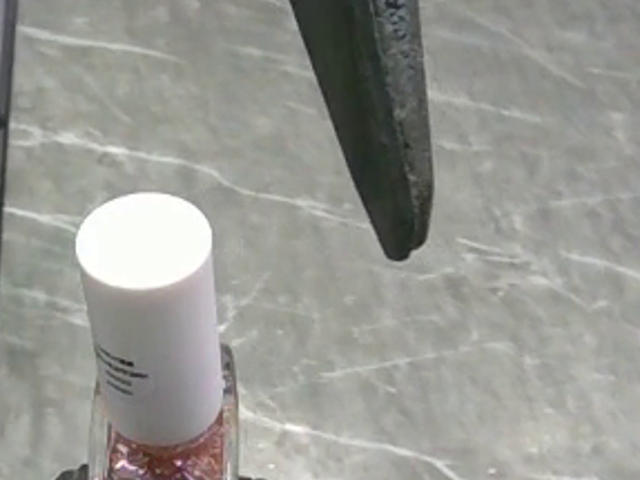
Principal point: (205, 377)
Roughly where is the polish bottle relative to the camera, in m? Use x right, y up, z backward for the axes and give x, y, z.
-0.005, -0.006, -0.123
